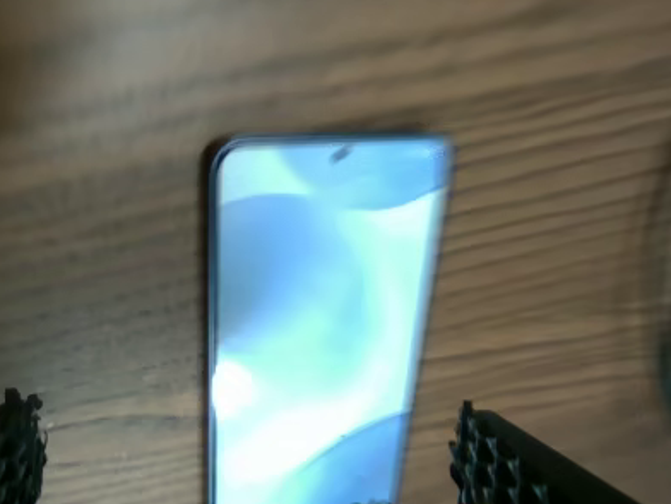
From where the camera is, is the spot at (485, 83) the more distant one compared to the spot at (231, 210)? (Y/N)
Y
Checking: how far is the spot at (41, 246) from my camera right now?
0.136 m
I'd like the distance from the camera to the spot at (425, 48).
0.169 m
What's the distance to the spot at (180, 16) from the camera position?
0.133 m
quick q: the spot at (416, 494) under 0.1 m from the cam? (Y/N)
N
